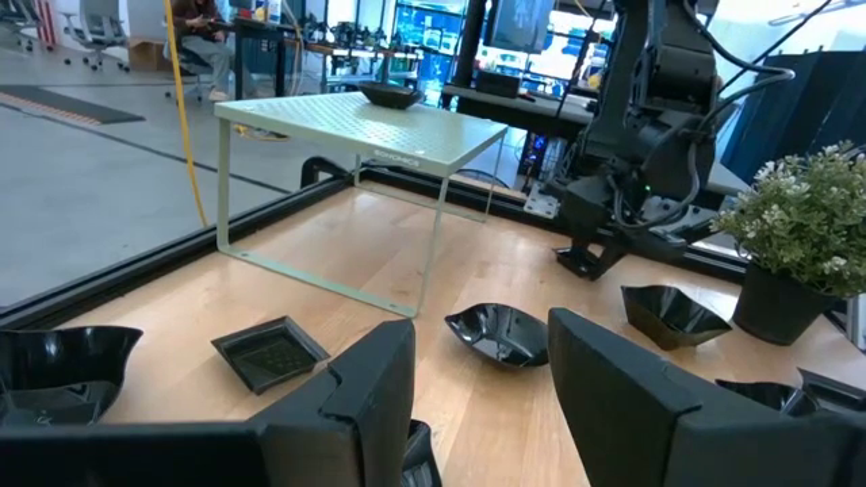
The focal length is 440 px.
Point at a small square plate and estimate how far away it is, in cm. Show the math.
Position in the image: (272, 352)
Edges: (233, 369), (306, 334)
Size in the image = sqrt((306 - 233)**2 + (369 - 334)**2) = 81 px
Real size ~ 5.8 cm
Depth = focal length * real size / size in the image = 440 * 5.8 / 81 = 31.5 cm
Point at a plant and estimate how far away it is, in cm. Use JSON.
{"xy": [794, 221], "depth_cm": 42.4}
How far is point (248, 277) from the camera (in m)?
0.425
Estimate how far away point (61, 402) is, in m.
0.261
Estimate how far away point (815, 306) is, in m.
0.458
